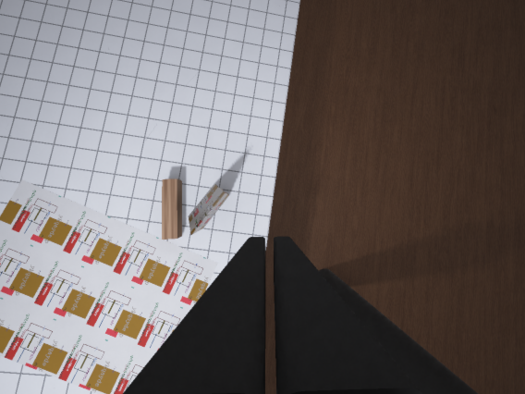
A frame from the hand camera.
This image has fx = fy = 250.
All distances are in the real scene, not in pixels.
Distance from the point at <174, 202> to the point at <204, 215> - 7.4 centimeters
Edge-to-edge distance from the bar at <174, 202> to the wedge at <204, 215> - 0.9 centimeters
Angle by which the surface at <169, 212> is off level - 0°
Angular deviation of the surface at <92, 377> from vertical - 90°
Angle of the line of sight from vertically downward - 3°
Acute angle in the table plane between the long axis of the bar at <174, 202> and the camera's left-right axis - 88°
